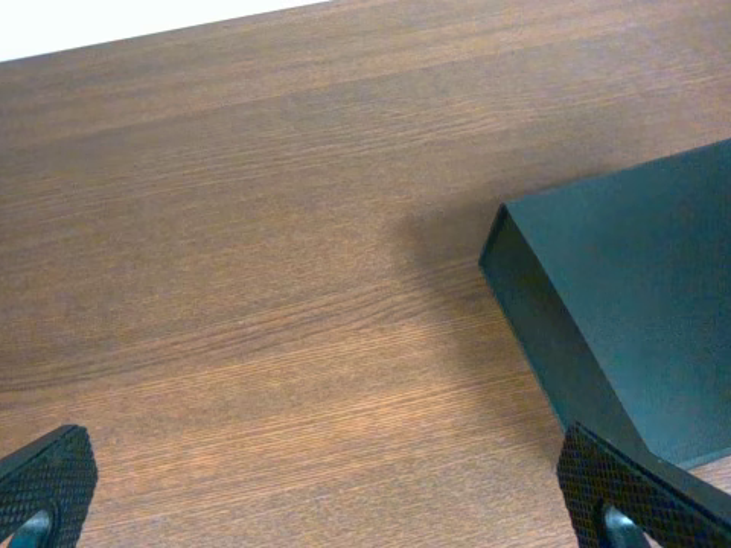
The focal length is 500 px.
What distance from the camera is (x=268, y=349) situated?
1.212ft

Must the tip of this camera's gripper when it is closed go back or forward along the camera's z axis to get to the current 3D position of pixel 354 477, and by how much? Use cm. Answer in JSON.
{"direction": "forward", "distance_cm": 23.3}

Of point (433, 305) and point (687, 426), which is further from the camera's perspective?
point (433, 305)

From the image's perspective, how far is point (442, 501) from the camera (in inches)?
12.68

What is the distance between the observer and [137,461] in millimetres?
328

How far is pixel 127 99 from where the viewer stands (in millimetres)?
499

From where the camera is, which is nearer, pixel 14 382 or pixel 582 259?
pixel 582 259

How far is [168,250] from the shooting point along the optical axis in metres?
0.410

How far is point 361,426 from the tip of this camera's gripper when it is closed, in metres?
0.259

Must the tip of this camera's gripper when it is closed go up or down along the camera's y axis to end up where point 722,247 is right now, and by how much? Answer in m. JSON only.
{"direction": "up", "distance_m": 0.050}

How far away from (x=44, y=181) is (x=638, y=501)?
1.704 feet

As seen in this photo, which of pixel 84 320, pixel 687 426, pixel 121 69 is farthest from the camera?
pixel 121 69

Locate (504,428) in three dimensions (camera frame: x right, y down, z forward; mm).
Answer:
(95, 106, 346)

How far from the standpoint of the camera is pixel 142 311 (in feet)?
1.255

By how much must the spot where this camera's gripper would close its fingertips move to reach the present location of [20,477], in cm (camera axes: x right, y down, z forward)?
(-4.4, -0.3, -2.5)

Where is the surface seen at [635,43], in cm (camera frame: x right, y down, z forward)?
(28.8, -24.7, 54.7)

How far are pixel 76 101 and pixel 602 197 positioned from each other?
19.88 inches

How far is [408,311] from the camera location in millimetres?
388

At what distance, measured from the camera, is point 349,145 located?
0.471 metres

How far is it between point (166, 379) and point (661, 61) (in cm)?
57.3

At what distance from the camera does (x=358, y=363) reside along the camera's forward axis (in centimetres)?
36.6

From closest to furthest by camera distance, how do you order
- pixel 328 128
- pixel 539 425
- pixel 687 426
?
1. pixel 687 426
2. pixel 539 425
3. pixel 328 128

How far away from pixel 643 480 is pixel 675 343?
9.99 inches

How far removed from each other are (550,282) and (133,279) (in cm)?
31.7

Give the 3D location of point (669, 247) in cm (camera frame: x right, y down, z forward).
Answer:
(18.9, -1.7, 32.1)

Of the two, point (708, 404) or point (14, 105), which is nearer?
point (708, 404)

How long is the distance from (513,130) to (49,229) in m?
0.438
